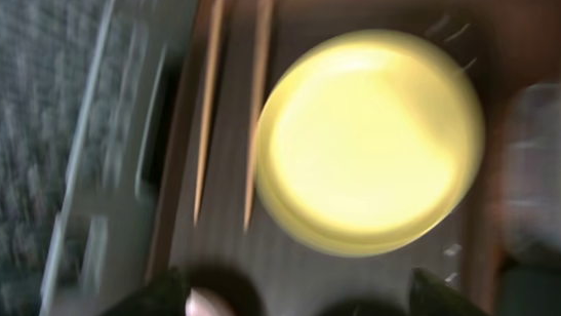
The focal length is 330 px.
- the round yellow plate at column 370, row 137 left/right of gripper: Right.
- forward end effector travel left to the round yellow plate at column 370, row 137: 20.9 cm.
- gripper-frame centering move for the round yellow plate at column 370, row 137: 6.7 cm to the right and 2.2 cm down.
